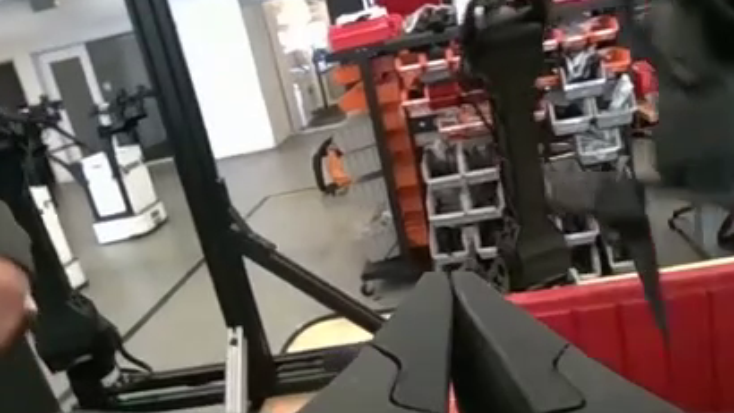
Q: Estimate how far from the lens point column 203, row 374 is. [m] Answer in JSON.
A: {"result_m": 0.814}
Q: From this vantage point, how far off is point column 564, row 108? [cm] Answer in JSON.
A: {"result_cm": 208.4}
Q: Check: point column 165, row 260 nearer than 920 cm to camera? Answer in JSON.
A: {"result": true}
